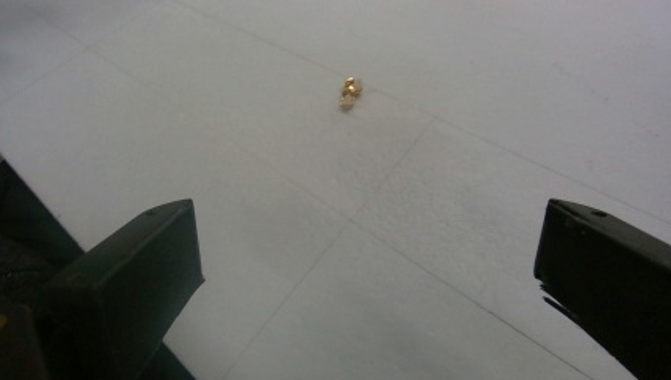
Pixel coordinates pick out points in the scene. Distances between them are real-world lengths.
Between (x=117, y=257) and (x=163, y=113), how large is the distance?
0.226 m

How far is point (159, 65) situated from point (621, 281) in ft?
1.070

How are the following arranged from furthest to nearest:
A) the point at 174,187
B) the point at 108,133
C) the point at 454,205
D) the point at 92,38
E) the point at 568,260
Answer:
the point at 92,38
the point at 108,133
the point at 174,187
the point at 454,205
the point at 568,260

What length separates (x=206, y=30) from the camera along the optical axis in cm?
30.7

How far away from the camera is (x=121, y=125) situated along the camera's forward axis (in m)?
0.257

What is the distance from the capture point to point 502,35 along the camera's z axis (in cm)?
26.1

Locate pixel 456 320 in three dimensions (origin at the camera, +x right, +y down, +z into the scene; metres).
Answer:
(0.058, 0.062, 0.163)

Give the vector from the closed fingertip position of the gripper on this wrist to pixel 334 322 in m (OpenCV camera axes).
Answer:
(-0.009, 0.059, 0.057)

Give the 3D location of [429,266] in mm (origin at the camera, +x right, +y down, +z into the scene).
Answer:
(49, 40, 177)

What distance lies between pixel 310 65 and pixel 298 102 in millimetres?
39

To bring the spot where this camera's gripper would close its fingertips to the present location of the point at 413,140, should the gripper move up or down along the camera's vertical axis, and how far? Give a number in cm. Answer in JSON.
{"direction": "up", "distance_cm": 3.8}

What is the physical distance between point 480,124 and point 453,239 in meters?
0.084

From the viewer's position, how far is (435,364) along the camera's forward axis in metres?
0.155

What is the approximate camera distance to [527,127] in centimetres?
21.5

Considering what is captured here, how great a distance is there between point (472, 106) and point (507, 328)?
0.455 ft

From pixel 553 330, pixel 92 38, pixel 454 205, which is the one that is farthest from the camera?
pixel 92 38

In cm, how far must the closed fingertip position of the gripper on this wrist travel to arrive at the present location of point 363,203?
8.8

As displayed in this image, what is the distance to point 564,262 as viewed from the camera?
8.4cm

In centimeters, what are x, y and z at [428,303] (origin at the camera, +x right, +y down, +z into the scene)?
(4.6, 5.6, 16.8)

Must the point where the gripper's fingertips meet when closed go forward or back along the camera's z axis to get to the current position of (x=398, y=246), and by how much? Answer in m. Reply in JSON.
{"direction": "forward", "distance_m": 0.072}

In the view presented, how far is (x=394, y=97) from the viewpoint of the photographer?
0.787ft

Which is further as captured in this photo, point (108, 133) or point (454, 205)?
point (108, 133)

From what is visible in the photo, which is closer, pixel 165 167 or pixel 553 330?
pixel 553 330

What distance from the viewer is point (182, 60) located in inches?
11.37

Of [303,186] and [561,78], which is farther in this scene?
[561,78]

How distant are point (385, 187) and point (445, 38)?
14.3cm

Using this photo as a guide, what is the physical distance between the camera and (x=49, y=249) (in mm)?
211
